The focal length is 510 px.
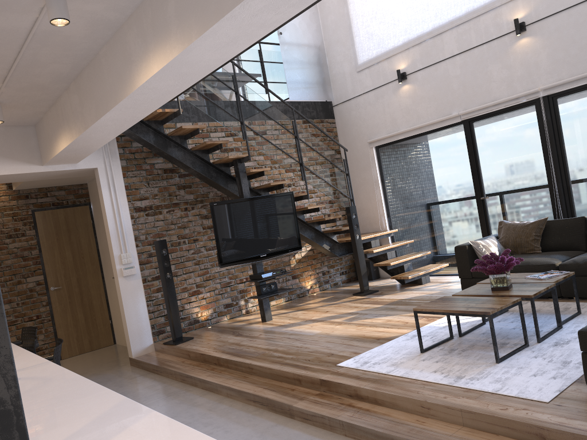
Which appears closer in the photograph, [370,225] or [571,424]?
[571,424]

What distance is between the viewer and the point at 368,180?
7966 millimetres

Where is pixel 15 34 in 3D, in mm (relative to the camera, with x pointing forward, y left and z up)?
(3257, 1784, 1242)

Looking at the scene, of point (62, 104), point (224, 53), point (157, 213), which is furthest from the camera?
point (157, 213)

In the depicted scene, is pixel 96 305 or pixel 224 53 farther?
pixel 96 305

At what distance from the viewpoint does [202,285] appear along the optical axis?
657 cm

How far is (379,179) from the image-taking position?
7814mm

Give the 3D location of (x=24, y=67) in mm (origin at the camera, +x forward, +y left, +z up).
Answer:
(3834, 2030, 1211)

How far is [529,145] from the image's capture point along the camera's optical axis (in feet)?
19.8

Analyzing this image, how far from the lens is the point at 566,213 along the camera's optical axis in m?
5.77

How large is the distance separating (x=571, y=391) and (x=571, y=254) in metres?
2.68

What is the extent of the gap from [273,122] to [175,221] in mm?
1756

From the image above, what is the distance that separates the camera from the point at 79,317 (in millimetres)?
7262

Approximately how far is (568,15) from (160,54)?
459cm

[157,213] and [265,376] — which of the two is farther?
[157,213]

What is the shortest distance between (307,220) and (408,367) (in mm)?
4349

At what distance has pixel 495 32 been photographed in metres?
6.06

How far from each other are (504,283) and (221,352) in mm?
2725

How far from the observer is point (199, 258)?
21.6 feet

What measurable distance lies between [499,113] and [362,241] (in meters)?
2.46

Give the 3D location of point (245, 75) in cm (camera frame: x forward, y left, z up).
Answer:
(742, 70, 223)

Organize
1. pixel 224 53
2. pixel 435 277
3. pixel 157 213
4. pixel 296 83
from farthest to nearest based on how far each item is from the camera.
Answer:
pixel 296 83
pixel 435 277
pixel 157 213
pixel 224 53

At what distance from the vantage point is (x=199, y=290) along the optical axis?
21.4ft
